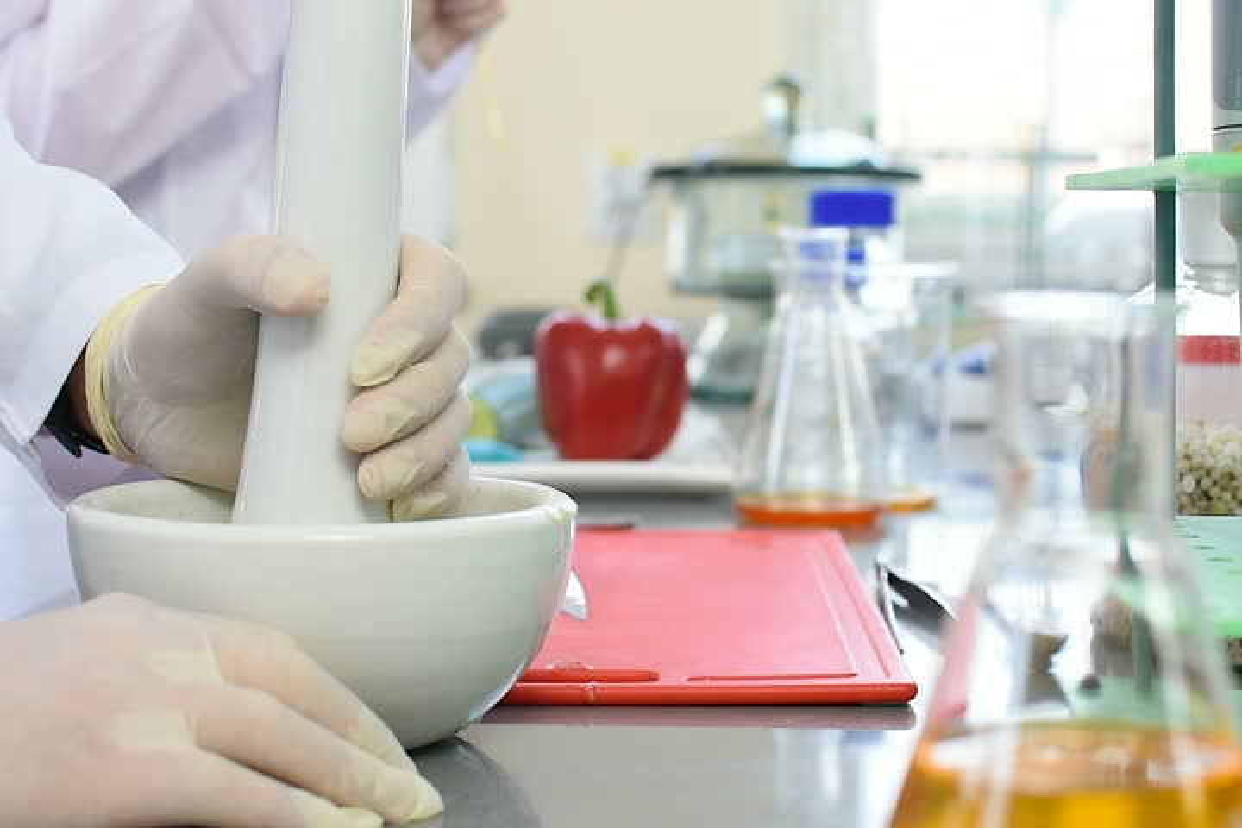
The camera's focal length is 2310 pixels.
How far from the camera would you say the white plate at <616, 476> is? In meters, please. I'd say 1.432 meters.
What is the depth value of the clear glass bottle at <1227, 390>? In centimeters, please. Estimated at 90.6 centimeters.
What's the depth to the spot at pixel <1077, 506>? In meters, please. Somewhere near 0.691 meters.
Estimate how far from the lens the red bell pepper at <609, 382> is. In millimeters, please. It's 1586 millimeters away.
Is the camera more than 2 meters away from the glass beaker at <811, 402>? Nope
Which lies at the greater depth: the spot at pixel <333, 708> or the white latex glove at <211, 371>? The white latex glove at <211, 371>, it's more distant.
